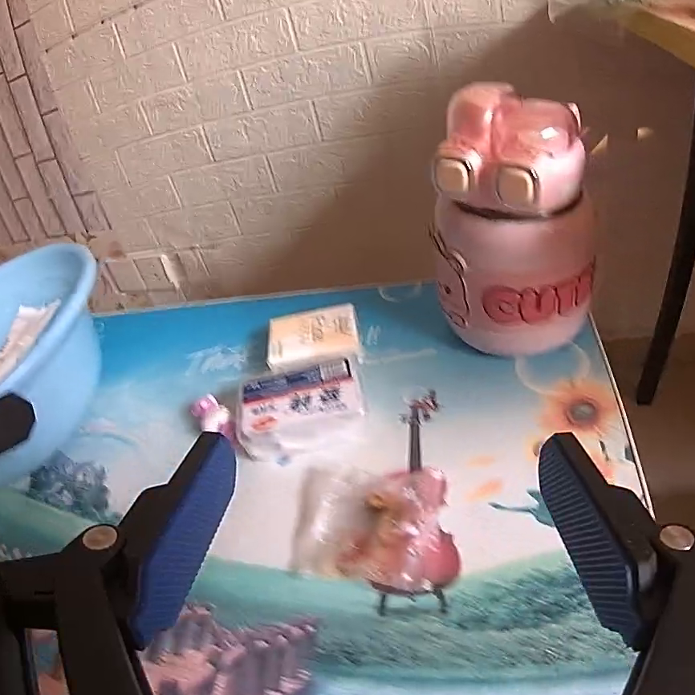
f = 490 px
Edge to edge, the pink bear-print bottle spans 9.4 cm.
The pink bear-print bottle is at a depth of 25.7 cm.
